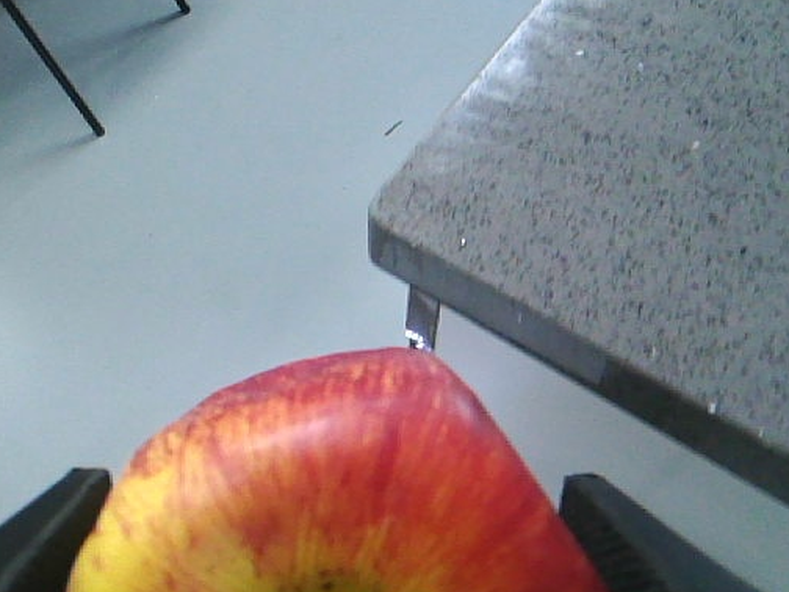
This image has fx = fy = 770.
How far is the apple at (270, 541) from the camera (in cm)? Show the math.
True span: about 5.9 cm
Endpoints: (86, 541), (573, 541)
Apparent span = 573 - 86 = 487 px
Depth = focal length * true span / apparent span = 770 * 5.9 / 487 = 9.3 cm
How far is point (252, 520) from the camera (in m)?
0.087
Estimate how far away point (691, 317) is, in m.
0.312
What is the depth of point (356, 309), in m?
1.292
